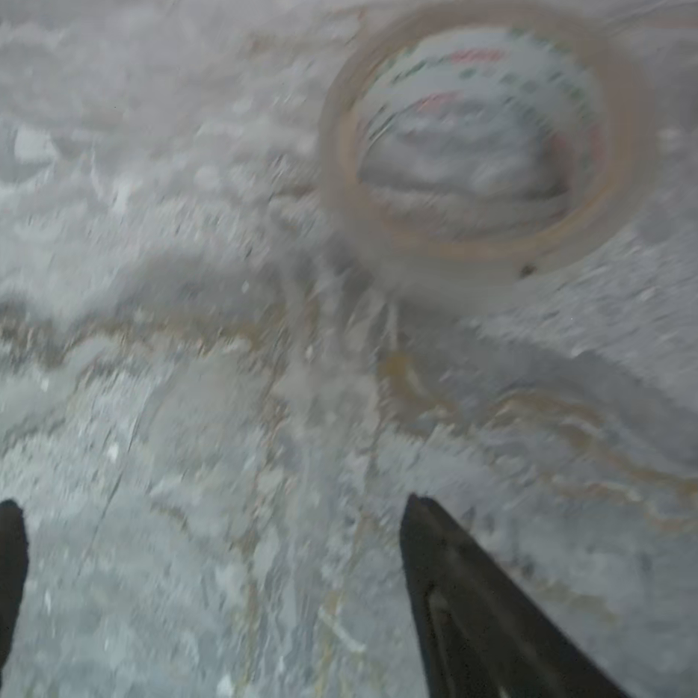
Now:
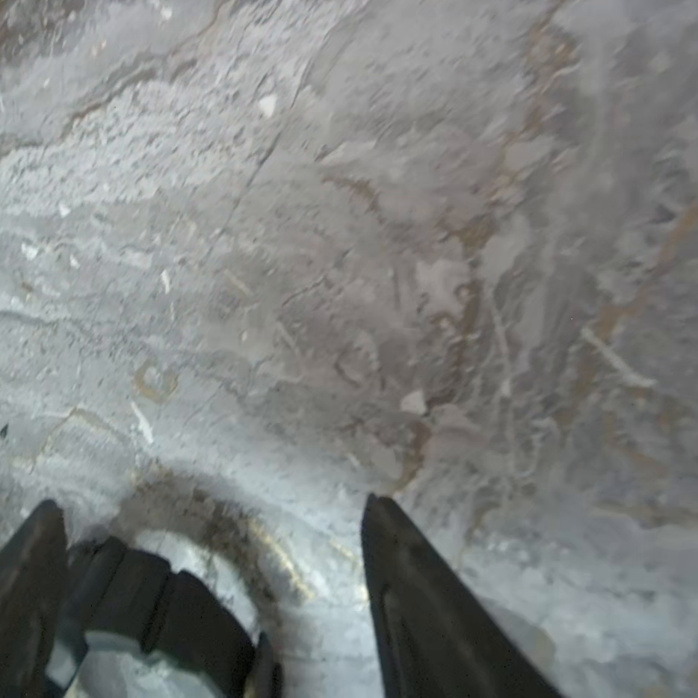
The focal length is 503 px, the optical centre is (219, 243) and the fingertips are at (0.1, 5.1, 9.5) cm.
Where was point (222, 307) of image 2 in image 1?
[89, 620]
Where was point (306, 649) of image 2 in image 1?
out of view
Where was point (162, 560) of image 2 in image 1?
out of view
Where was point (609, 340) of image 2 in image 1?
[335, 617]
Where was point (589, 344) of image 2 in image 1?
[324, 622]
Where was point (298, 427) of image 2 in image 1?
out of view
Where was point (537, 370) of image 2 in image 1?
[297, 648]
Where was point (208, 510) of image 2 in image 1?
out of view
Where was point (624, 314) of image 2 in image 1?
[340, 596]
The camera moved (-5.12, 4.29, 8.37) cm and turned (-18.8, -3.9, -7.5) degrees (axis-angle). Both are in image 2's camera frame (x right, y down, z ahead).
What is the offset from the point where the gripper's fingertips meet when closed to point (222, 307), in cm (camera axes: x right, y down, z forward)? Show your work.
In image 1: (89, 620)
Lens distortion: small
Without the rotation = (89, 620) rotated by (18.8, 3.9, 7.5) degrees = (112, 390)
Shift in x = 112 − 222 = -110 px
Pixels from centre = 112 − 219 = -107 px
Depth = (focal length × move right − pixels from centre × move ahead) ÷ shift = (503 × (-5.12) − (-107) × 8.37) ÷ (-110) = (-2575.36 − (-895.59)) ÷ (-110) = -1679.77 ÷ (-110) = 15.3 cm
Right of the camera = (x − centre x) × depth ÷ focal length = (222 − 219) × 15.3 ÷ 503 = 0.1 cm
Down from the camera = (y − centre y) × depth ÷ focal length = (307 − 243) × 15.3 ÷ 503 = 1.9 cm
Offset = (right, down, depth) − fingertips = (0.1, 1.9, 15.3) − (0.1, 5.1, 9.5) = (0.0, -3.2, 5.8) cm
Between the fingers? no
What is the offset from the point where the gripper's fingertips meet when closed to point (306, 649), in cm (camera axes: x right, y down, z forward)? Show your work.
In image 1: out of view, so can't triangulate
Depth by eye ≈ 13.9 cm
Right of the camera ≈ 2.4 cm
Down from the camera ≈ 10.5 cm
Offset = (right, down, depth) − fingertips = (2.4, 10.5, 13.9) − (0.1, 5.1, 9.5) = (2.3, 5.4, 4.4) cm
Between the fingers? no
